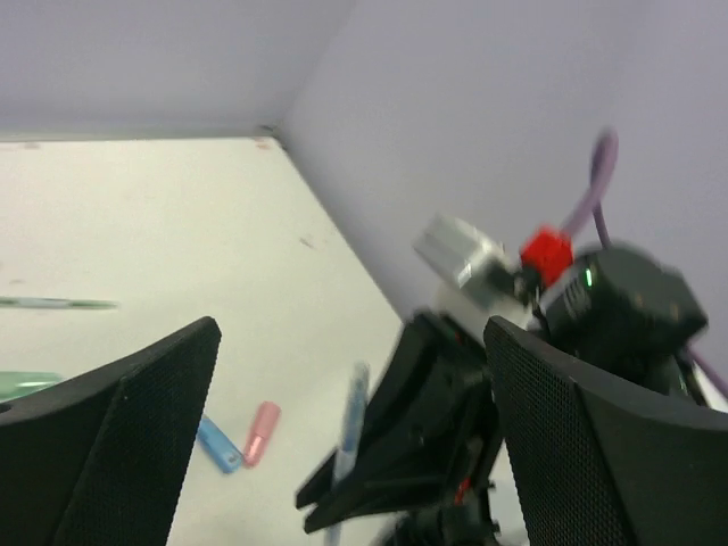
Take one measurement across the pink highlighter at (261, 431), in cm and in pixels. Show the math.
Physical span ≈ 8.6 cm
Edges: (248, 467), (272, 402)
Apparent span = sqrt((272 - 248)^2 + (467 - 402)^2) = 69 px
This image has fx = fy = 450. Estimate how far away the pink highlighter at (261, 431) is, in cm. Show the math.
Distance from the camera = focal length * physical span / apparent span = 450 * 8.6 / 69 = 56.1 cm
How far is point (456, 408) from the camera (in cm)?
22.3
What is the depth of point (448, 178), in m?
0.796
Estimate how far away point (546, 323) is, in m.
0.274
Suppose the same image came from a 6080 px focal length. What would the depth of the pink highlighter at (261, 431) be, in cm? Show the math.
Distance from the camera = focal length * physical span / apparent span = 6080 * 8.6 / 69 = 757.8 cm
